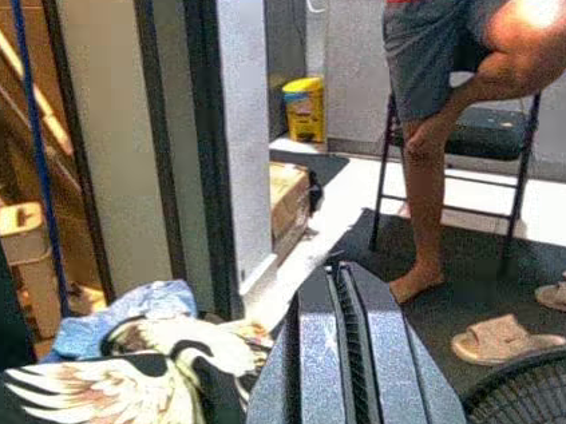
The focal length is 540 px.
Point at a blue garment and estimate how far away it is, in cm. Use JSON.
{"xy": [162, 300], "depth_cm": 50.2}
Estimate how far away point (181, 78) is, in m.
1.043
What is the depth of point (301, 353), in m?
0.080
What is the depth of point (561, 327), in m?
1.254
